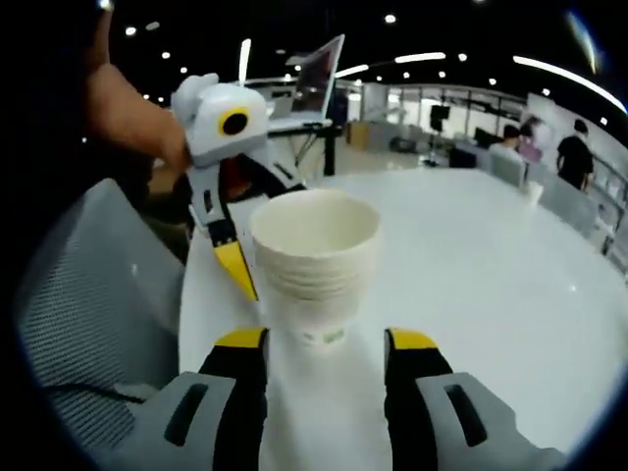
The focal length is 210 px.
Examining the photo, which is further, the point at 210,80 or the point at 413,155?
the point at 413,155

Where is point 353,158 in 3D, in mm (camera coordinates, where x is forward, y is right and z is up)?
(4156, 635, 1698)

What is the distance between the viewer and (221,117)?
0.12 metres

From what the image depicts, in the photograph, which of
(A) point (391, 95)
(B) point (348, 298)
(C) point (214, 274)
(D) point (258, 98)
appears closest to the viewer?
(B) point (348, 298)

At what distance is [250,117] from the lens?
140 millimetres

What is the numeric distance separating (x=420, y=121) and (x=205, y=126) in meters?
6.04

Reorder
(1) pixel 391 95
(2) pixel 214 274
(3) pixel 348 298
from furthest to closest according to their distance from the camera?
(1) pixel 391 95 > (2) pixel 214 274 > (3) pixel 348 298

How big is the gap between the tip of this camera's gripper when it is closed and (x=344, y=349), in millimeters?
49

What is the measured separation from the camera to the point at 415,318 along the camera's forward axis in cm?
18.0

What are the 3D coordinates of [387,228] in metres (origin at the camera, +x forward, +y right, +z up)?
(0.322, 0.101, 0.016)

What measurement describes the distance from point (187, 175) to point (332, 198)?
13.6 cm

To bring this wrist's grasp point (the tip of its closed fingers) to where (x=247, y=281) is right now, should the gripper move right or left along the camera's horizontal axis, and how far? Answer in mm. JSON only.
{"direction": "left", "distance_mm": 70}

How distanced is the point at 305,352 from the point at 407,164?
15.064 ft

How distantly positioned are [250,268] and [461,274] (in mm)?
274

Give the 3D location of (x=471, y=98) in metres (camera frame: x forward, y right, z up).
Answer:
(3.356, 3.771, 3.574)

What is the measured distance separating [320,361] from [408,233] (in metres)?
0.24

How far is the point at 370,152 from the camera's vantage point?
4798 mm

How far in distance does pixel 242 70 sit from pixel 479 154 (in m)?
6.21

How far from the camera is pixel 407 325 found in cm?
17.5

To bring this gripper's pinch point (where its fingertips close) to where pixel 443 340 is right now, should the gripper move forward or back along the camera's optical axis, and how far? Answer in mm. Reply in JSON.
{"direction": "forward", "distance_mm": 27}

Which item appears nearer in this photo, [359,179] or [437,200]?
[437,200]

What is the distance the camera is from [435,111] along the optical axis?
3.30 metres

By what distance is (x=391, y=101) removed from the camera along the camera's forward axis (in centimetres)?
466.1

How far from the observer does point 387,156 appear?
4524 millimetres

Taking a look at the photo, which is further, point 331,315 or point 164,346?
point 164,346

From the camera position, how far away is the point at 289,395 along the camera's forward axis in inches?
4.77

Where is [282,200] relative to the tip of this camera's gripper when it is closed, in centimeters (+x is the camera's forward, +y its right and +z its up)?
(0.1, -3.8, 7.9)
